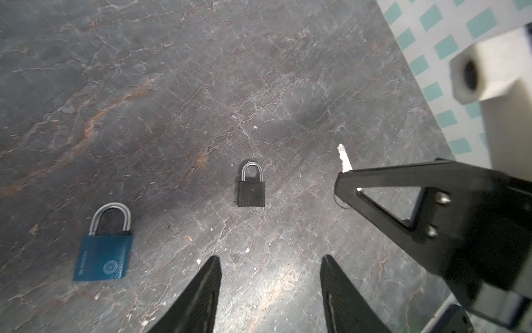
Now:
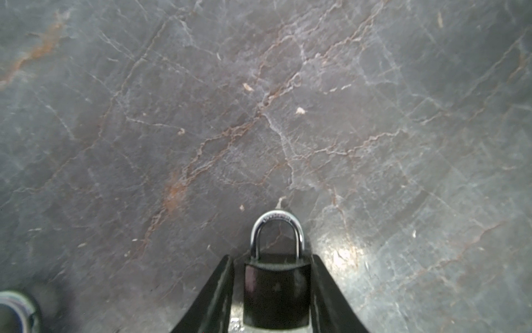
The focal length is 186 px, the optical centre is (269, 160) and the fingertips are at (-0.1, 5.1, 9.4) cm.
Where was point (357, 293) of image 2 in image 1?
[280, 200]
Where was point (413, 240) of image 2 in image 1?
[300, 177]
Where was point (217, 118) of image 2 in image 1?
[221, 128]
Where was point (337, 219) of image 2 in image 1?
[271, 170]
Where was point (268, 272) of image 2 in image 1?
[249, 183]
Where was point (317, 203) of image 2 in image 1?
[263, 163]
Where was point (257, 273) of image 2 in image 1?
[245, 184]
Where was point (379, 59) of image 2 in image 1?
[283, 111]
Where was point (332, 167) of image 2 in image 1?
[268, 149]
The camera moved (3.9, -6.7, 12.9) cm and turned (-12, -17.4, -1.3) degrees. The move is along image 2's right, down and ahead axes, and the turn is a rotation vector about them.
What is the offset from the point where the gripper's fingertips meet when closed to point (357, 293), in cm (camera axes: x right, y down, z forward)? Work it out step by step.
Match in image 1: (280, 200)
Lens distortion: small
With the camera's turn undone = (280, 200) rotated by (12, 17.4, 1.3) degrees = (338, 162)
Parallax in y = 162 - 293 = -131 px
Pixels from centre = 162 - 160 = 2 px
Depth = (focal length * move down - pixels from centre * move ahead) / parallax = (186 * (-6.7) - 2 * 12.9) / (-131) = (-1246.2 - 25.8) / (-131) = -1272 / (-131) = 9.7 cm
Right of the camera ≈ 4.6 cm
Down from the camera ≈ 6.5 cm
From the fingertips = (right, down, depth) - fingertips = (4.6, 6.5, 9.7) - (-0.1, 5.1, 9.4) = (4.7, 1.4, 0.3) cm
Between the fingers? maybe
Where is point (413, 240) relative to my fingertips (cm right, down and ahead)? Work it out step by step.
Match in image 1: (300, 177)
Lens distortion: small
With the camera's turn undone = (300, 177) rotated by (12, 17.4, 1.3) degrees = (364, 139)
Parallax in y = 139 - 240 = -101 px
Pixels from centre = 139 - 160 = -21 px
Depth = (focal length * move down - pixels from centre * move ahead) / parallax = (186 * (-6.7) - (-21) * 12.9) / (-101) = (-1246.2 - (-270.9)) / (-101) = -975.3 / (-101) = 9.7 cm
Right of the camera ≈ 7.5 cm
Down from the camera ≈ 3.9 cm
From the fingertips = (right, down, depth) - fingertips = (7.5, 3.9, 9.7) - (-0.1, 5.1, 9.4) = (7.6, -1.2, 0.3) cm
Between the fingers? no
